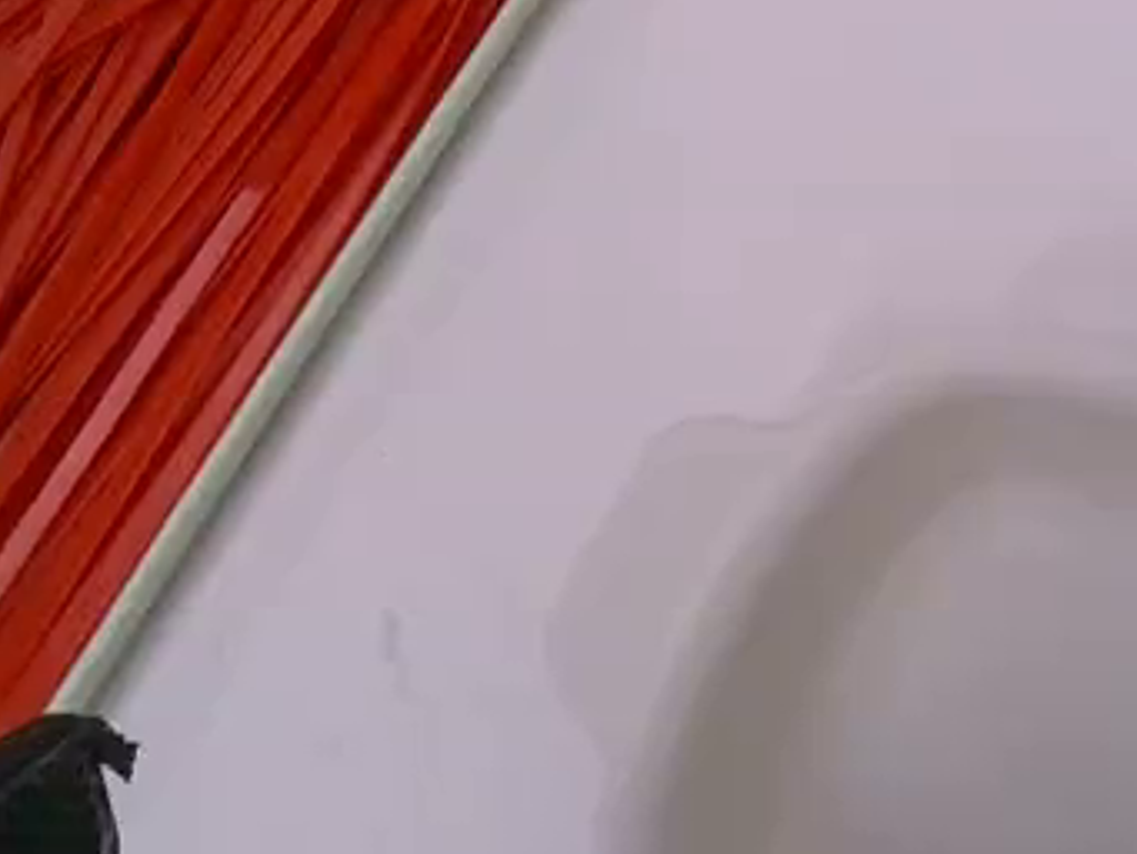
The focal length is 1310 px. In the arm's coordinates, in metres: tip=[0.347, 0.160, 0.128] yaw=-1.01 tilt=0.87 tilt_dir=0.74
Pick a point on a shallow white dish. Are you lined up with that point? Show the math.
Shallow white dish: pixel (701, 455)
Going straight down, the gripper lands at: (937, 829)
Offset right in the image ≈ -0.046 m
Offset up in the image ≈ 0.075 m
Image right, in the arm's axes = (cos(yaw), sin(yaw)) = (cos(-1.01), sin(-1.01)) = (0.532, -0.847)
Image up, in the arm's axes = (-sin(yaw), cos(yaw)) = (0.847, 0.532)
Move = offset right × image right + offset up × image up = -0.046 × (0.532, -0.847) + 0.075 × (0.847, 0.532) = (0.039, 0.079) m
Target = tip + move = (0.347, 0.160) + (0.039, 0.079) = (0.386, 0.239) m
Length of the move = √(0.039² + 0.079²) = 0.088 m
Lined up (within 0.02 m)? 0.088 ≥ 0.02, so no
